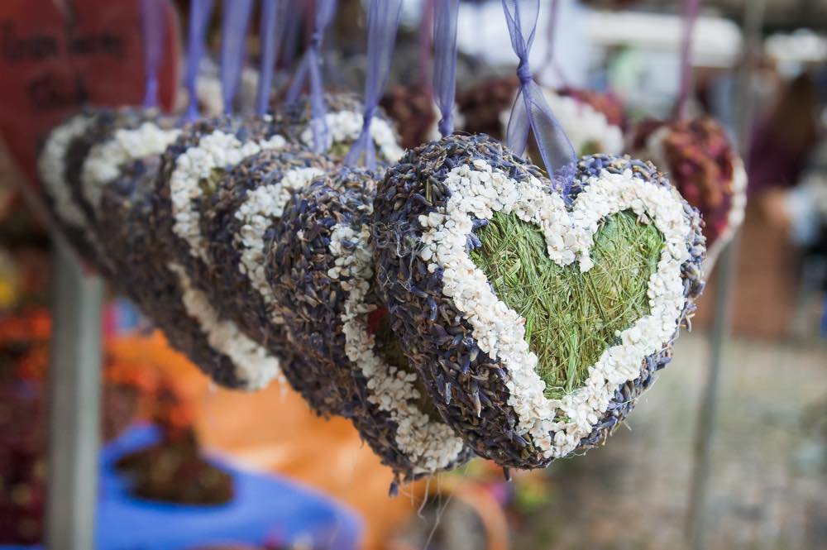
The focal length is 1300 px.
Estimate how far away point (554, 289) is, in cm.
49.2
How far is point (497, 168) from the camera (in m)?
0.486
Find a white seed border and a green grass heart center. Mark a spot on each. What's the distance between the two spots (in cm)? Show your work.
White seed border: at (563, 251), depth ≈ 49.6 cm
Green grass heart center: at (568, 291), depth ≈ 49.5 cm
Gap in the image plane ≈ 1.6 cm
Depth gap = 49.6 - 49.5 = 0.1 cm
Straight-line distance = sqrt(gap in the image plane^2 + depth gap^2) = sqrt(1.6^2 + 0.1^2) = 1.6 cm
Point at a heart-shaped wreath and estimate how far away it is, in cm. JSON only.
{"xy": [523, 294], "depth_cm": 48.6}
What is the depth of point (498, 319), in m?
0.477
